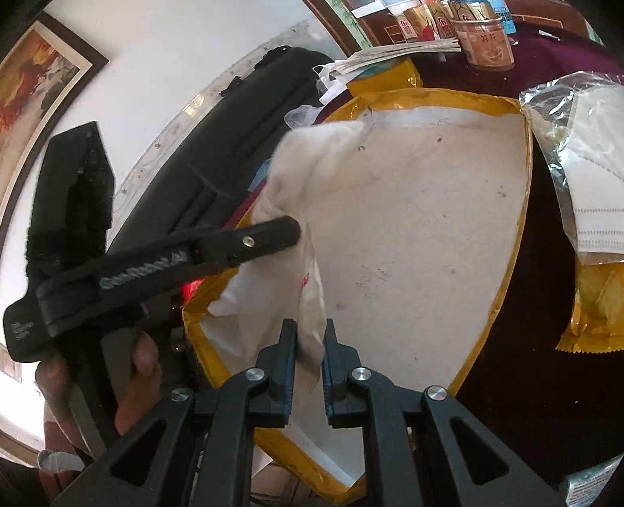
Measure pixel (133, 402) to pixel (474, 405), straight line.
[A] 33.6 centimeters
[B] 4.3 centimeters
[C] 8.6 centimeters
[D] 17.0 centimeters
D
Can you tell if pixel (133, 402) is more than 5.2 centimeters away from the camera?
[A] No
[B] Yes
B
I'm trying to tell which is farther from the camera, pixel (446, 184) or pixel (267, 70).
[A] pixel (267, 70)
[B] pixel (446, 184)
A
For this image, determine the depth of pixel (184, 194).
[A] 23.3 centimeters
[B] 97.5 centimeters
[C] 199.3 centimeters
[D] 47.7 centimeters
B
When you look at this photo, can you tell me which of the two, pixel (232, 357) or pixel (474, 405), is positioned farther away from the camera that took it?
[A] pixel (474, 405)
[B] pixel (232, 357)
B
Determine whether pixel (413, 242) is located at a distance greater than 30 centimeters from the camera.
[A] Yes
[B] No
B
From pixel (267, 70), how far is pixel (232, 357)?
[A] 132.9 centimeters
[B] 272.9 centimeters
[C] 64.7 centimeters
A
